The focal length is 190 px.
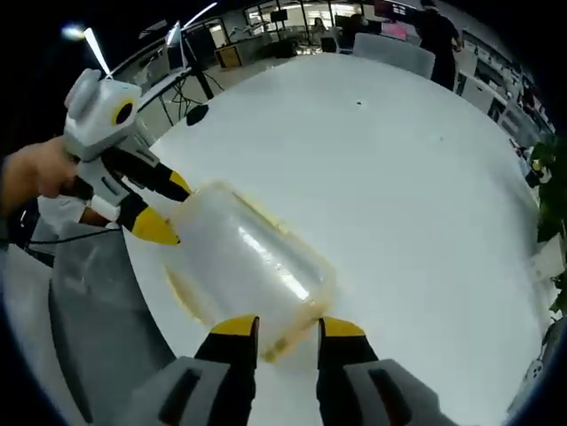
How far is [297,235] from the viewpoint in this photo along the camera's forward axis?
0.23 metres

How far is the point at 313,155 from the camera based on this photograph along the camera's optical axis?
29.5cm

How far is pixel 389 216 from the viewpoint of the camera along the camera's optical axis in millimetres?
217

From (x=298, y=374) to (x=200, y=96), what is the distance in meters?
3.24

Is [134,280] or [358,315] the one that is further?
[134,280]

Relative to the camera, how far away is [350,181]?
0.840 ft

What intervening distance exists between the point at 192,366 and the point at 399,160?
0.35 m

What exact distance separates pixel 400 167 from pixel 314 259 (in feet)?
0.68

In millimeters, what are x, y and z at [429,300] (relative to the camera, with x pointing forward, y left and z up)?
(152, -174, -100)

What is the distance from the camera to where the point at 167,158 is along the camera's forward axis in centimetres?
40.8

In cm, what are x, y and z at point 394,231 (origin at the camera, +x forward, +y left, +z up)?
(20.6, -14.0, -2.1)

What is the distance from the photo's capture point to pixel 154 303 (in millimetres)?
215

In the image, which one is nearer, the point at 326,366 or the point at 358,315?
the point at 326,366

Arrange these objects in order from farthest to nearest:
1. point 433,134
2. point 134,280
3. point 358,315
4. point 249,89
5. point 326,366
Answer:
point 249,89 > point 433,134 > point 134,280 > point 358,315 > point 326,366

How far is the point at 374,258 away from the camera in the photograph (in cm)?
19.5

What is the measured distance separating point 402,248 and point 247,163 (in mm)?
275

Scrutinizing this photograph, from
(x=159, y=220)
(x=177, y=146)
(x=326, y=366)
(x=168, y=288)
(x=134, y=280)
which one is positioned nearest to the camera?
(x=326, y=366)

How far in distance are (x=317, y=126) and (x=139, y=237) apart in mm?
342

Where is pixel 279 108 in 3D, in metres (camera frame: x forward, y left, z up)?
(0.403, 0.011, 0.254)

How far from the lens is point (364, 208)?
0.758 ft

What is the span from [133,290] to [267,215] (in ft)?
0.96

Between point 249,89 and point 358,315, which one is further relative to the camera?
point 249,89

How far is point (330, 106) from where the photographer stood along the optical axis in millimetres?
373
